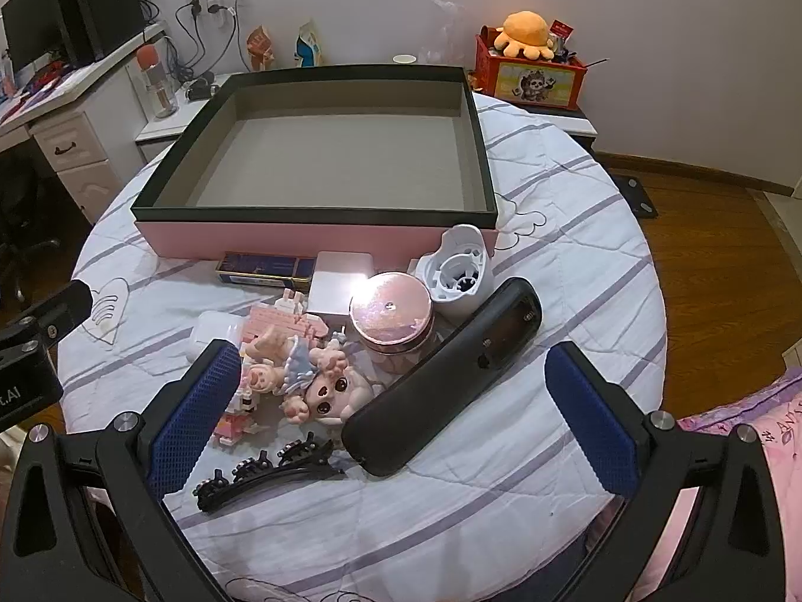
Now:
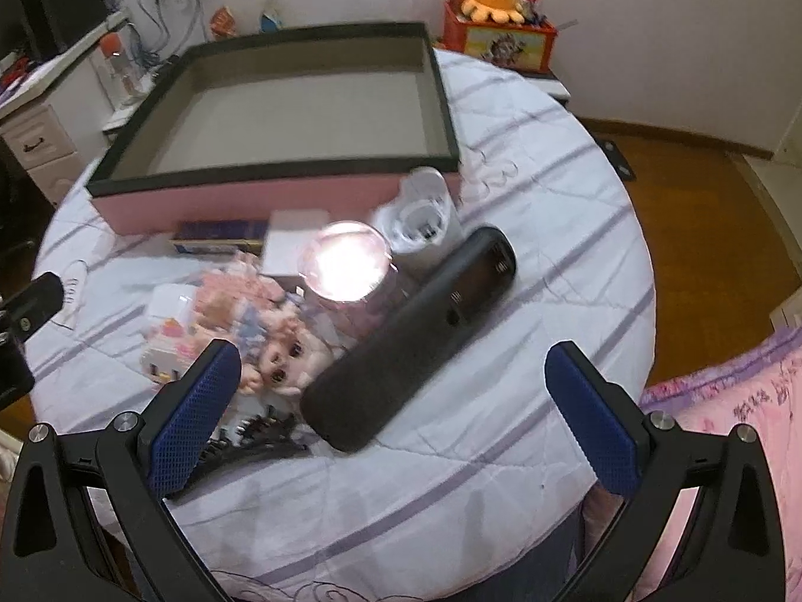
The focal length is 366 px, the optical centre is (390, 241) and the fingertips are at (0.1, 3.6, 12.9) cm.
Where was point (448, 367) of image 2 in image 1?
[476, 405]
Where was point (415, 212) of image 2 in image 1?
[453, 263]
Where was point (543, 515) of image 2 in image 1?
[551, 539]
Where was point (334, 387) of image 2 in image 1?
[371, 418]
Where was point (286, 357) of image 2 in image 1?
[332, 391]
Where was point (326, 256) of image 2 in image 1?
[373, 302]
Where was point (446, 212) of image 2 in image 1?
[482, 264]
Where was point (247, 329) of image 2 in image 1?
[299, 365]
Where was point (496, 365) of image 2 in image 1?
[518, 405]
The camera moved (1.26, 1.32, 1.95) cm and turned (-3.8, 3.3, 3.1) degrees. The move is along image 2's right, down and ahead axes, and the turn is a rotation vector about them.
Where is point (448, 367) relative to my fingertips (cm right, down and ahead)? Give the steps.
Match in image 1: (476, 405)
Lens distortion: too large to triangulate
Depth by eye: about 18.7 cm
Right of the camera: about 3.1 cm
Down from the camera: about 6.8 cm
From the fingertips = (right, down, depth) - fingertips = (3.1, 6.8, 18.7) - (0.1, 3.6, 12.9) = (3.0, 3.2, 5.8) cm
Between the fingers? no
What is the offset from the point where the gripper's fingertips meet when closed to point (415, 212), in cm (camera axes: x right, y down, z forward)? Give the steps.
Match in image 1: (453, 263)
Lens distortion: small
Without the rotation = (453, 263) rotated by (3.8, -3.3, -3.1) degrees = (432, 236)
Shift in y = 236 - 212 = 24 px
Pixels from centre = 236 - 241 = -5 px
Depth = (focal length * move down - pixels from centre * move ahead) / shift = (366 * 1.32 - (-5) * 1.95) / 24 = (483.12 - (-9.75)) / 24 = 492.87 / 24 = 20.5 cm
Right of the camera = (x - centre x) * depth / focal length = (415 - 390) * 20.5 / 366 = 1.4 cm
Down from the camera = (y - centre y) * depth / focal length = (212 - 241) * 20.5 / 366 = -1.6 cm
From the fingertips = (right, down, depth) - fingertips = (1.4, -1.6, 20.5) - (0.1, 3.6, 12.9) = (1.3, -5.2, 7.6) cm
Between the fingers? no
